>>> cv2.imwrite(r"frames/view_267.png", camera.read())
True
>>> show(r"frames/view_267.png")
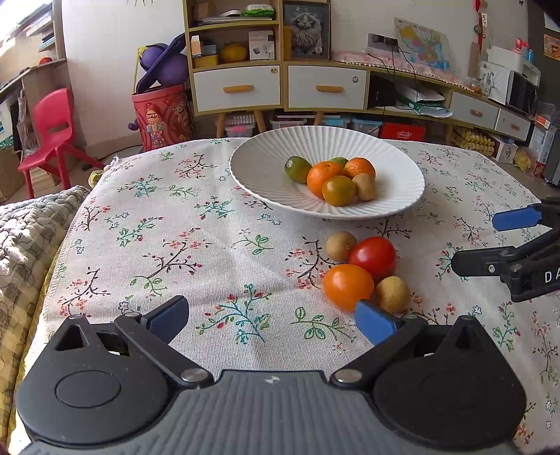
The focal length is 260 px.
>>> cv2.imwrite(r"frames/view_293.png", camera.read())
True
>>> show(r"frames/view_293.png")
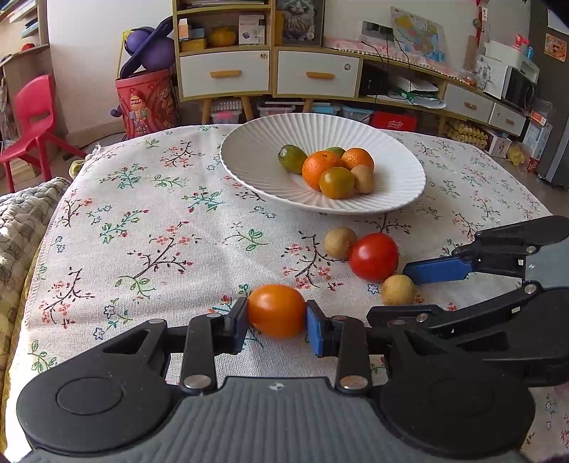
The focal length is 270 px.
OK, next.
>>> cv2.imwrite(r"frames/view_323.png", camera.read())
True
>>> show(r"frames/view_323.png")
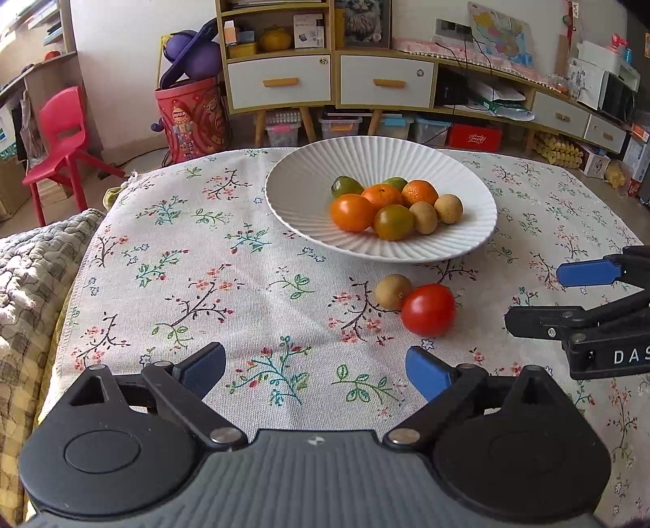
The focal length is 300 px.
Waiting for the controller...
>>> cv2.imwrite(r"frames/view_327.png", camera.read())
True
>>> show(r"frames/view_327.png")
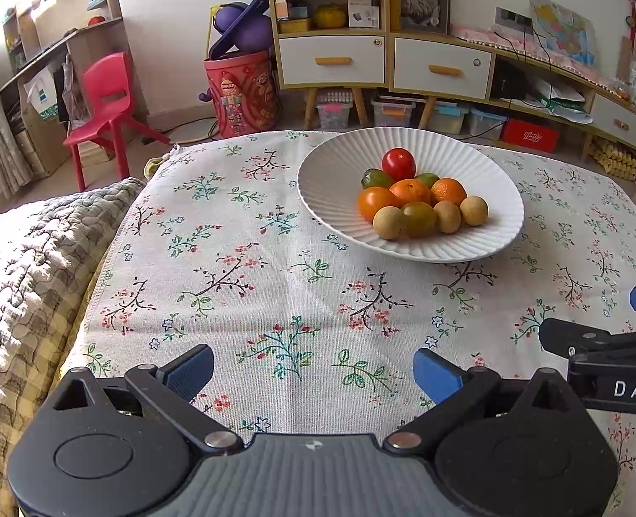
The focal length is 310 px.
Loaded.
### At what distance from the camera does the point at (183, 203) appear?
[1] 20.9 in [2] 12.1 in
2

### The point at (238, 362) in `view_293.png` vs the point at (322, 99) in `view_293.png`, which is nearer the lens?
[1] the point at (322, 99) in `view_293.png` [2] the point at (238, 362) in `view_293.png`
2

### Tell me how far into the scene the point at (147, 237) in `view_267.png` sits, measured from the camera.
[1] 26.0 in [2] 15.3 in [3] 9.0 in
3

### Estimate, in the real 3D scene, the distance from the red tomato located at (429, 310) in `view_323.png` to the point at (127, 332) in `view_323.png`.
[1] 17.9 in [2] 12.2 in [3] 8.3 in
3

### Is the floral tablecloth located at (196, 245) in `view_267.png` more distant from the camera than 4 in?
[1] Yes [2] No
1

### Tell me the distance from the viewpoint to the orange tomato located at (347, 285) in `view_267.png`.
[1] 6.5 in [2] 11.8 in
1

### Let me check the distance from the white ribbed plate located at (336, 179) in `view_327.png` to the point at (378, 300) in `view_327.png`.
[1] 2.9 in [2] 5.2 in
2

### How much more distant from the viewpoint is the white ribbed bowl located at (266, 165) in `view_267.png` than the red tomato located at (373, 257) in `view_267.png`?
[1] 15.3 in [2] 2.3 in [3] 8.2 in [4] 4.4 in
4

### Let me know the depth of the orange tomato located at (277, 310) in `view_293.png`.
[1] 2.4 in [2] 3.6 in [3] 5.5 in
3

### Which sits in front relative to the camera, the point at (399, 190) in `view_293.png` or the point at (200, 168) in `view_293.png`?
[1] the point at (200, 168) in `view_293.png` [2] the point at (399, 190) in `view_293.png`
2

